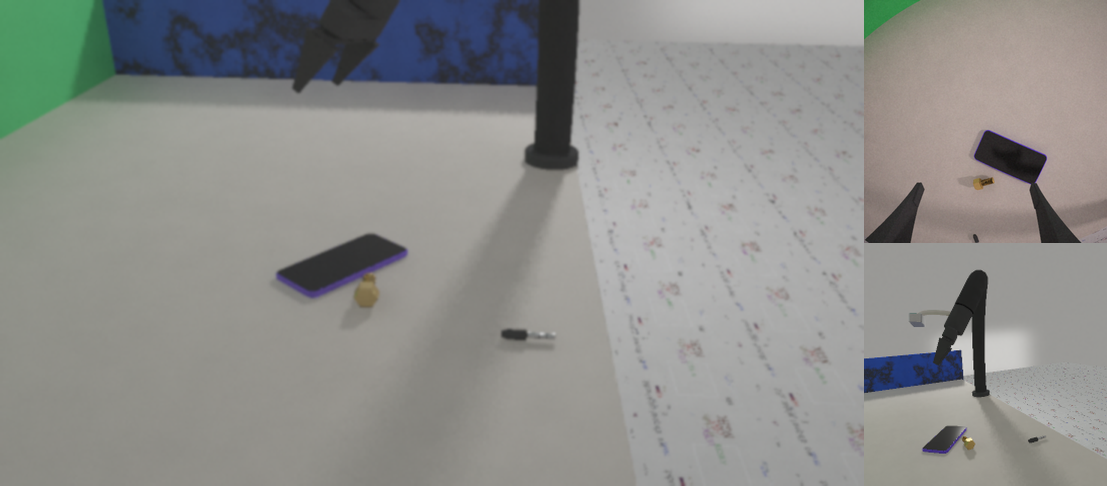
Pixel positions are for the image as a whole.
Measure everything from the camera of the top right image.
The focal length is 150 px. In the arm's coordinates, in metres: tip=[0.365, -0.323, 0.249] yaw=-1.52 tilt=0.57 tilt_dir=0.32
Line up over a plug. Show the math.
Plug: at (976, 238)
Going straight down, the gripper lands at: (999, 154)
Error right in the picture ≈ -0.061 m
Error up in the picture ≈ -0.244 m
Picture right, in the arm's axes = (cos(yaw), sin(yaw)) = (cos(-1.52), sin(-1.52)) = (0.051, -0.999)
Picture up, in the arm's axes = (-sin(yaw), cos(yaw)) = (0.999, 0.051)
Move = error right × picture right + error up × picture up = -0.061 × (0.051, -0.999) + (-0.244) × (0.999, 0.051) = (-0.247, 0.048) m
Goal = tip + move = (0.365, -0.323) + (-0.247, 0.048) = (0.118, -0.275) m
Distance to move = √((-0.247)² + 0.048²) = 0.252 m
Lined up to begin with (within 0.02 m)? 0.252 ≥ 0.02, so no
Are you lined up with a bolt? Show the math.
Bolt: at (981, 182)
Going straight down, the gripper lands at: (999, 154)
Error right in the picture ≈ -0.039 m
Error up in the picture ≈ -0.066 m
Picture right, in the arm's axes = (cos(yaw), sin(yaw)) = (cos(-1.52), sin(-1.52)) = (0.051, -0.999)
Picture up, in the arm's axes = (-sin(yaw), cos(yaw)) = (0.999, 0.051)
Move = error right × picture right + error up × picture up = -0.039 × (0.051, -0.999) + (-0.066) × (0.999, 0.051) = (-0.068, 0.036) m
Goal = tip + move = (0.365, -0.323) + (-0.068, 0.036) = (0.297, -0.287) m
Distance to move = √((-0.068)² + 0.036²) = 0.077 m
Lined up (within 0.02 m)? 0.077 ≥ 0.02, so no
